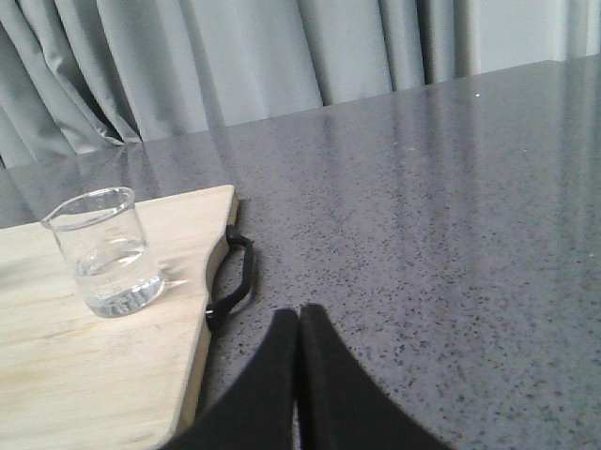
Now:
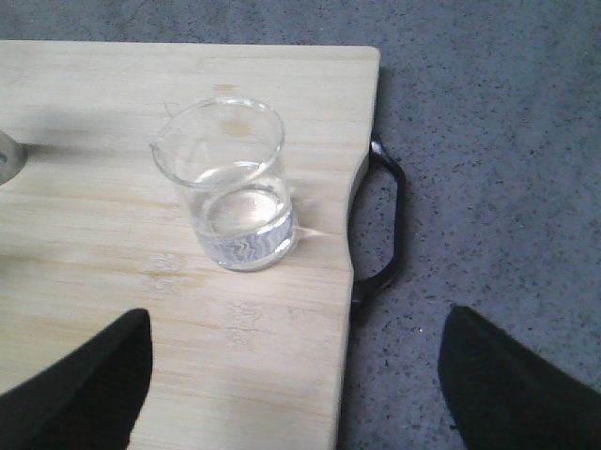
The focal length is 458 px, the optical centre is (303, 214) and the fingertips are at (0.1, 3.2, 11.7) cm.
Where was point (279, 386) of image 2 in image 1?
[145, 367]
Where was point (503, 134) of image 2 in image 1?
[325, 213]
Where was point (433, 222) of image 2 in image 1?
[276, 267]
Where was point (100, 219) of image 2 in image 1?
[9, 318]
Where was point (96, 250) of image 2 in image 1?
[3, 335]
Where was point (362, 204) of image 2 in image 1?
[225, 271]
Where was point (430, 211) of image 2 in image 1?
[275, 262]
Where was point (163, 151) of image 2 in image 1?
[53, 227]
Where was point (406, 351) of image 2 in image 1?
[255, 340]
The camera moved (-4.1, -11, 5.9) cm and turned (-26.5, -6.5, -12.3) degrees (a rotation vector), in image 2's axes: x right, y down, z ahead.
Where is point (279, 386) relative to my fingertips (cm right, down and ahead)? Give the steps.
In image 1: (145, 367)
Lens distortion: small
With the camera's turn undone = (145, 367) rotated by (26.5, 6.5, 12.3) degrees = (200, 120)
Parallax in y = 120 - 386 = -266 px
Pixels from centre = 120 - 214 = -94 px
Depth = (focal length · move down - pixels from centre · move ahead) / parallax = (458 · (-11) - (-94) · 5.9) / (-266) = (-5038 - (-554.6)) / (-266) = -4483.4 / (-266) = 16.9 cm
Right of the camera = (x - centre x) · depth / focal length = (279 - 303) · 16.9 / 458 = -0.9 cm
Down from the camera = (y - centre y) · depth / focal length = (386 - 214) · 16.9 / 458 = 6.3 cm
From the fingertips = (right, down, depth) - fingertips = (-0.9, 6.3, 16.9) - (0.1, 3.2, 11.7) = (-1.0, 3.1, 5.2) cm
Would closing now pinch that exact spot? no
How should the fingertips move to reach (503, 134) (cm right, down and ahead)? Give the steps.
In image 1: (325, 213)
Lens distortion: small
With the camera's turn undone = (325, 213) rotated by (26.5, 6.5, 12.3) degrees = (408, -4)
Parallax in y = -4 - 134 = -138 px
Pixels from centre = -4 - 214 = -218 px
Depth = (focal length · move down - pixels from centre · move ahead) / parallax = (458 · (-11) - (-218) · 5.9) / (-138) = (-5038 - (-1286.2)) / (-138) = -3751.8 / (-138) = 27.2 cm
Right of the camera = (x - centre x) · depth / focal length = (503 - 303) · 27.2 / 458 = 11.9 cm
Down from the camera = (y - centre y) · depth / focal length = (134 - 214) · 27.2 / 458 = -4.8 cm
From the fingertips = (right, down, depth) - fingertips = (11.9, -4.8, 27.2) - (0.1, 3.2, 11.7) = (11.8, -8.0, 15.5) cm
Would closing now pinch that exact spot? no
